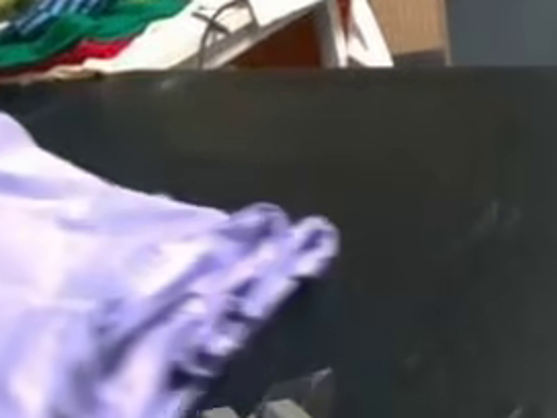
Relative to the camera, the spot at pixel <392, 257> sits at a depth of 41.3cm.
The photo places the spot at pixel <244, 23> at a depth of 108.0cm.
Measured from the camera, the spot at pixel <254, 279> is 37.3cm away.
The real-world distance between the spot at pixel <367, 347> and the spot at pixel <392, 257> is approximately 7.8cm.
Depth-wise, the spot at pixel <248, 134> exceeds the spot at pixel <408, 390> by 32.2cm.
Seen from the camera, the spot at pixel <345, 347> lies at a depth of 35.8cm.
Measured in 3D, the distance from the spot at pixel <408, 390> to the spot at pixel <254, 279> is 10.4cm.
